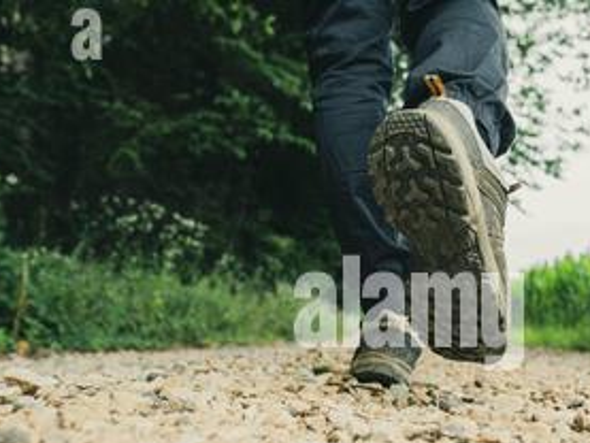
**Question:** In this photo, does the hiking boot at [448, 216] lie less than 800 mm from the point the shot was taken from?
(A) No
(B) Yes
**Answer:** (A) No

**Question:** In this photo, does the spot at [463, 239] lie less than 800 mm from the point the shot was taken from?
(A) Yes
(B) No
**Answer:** (B) No

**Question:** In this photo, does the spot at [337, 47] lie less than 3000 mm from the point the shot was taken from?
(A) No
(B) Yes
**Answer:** (B) Yes

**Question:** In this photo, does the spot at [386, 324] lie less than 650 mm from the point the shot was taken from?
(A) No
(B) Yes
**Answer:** (A) No

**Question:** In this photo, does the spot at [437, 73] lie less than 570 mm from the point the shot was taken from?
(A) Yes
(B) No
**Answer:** (B) No

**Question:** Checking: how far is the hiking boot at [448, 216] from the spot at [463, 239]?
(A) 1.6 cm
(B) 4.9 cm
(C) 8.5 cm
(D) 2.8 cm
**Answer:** (D) 2.8 cm

